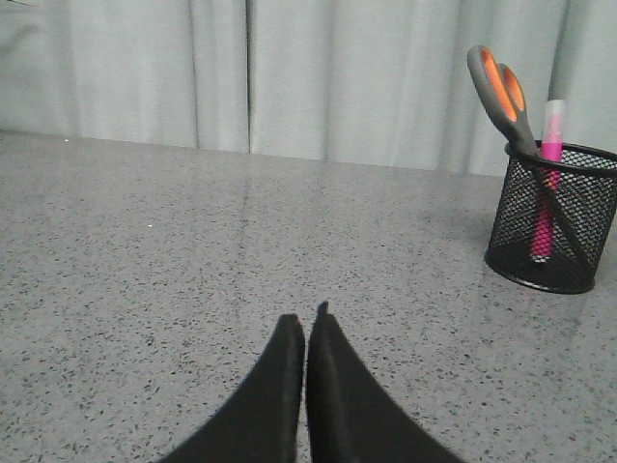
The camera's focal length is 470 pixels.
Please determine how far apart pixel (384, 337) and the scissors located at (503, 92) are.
roughly 215 mm
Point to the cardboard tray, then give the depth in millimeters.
I can't answer that: there isn't a cardboard tray in the photo.
